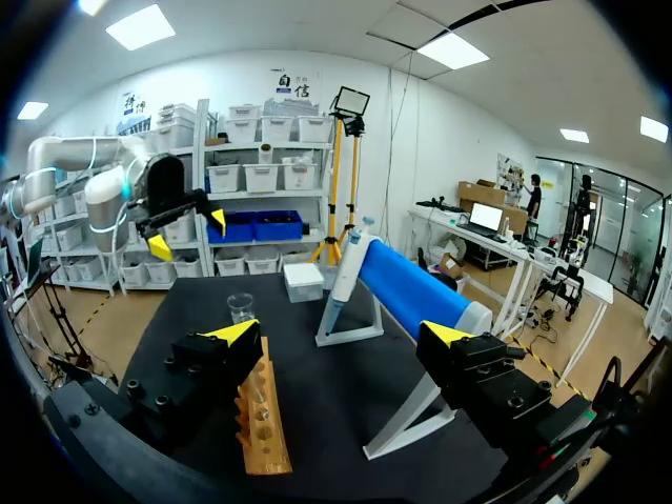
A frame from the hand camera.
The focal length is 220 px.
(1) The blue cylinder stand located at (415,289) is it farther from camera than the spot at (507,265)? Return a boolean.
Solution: false
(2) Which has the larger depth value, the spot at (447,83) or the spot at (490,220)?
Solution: spot at (447,83)
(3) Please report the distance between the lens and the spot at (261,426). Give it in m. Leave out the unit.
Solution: 0.21
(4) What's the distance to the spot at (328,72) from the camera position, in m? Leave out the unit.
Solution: 1.91
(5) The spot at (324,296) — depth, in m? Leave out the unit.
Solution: 0.68
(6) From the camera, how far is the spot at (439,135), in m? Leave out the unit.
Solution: 2.55
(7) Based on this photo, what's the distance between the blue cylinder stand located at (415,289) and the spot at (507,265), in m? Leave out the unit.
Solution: 3.63
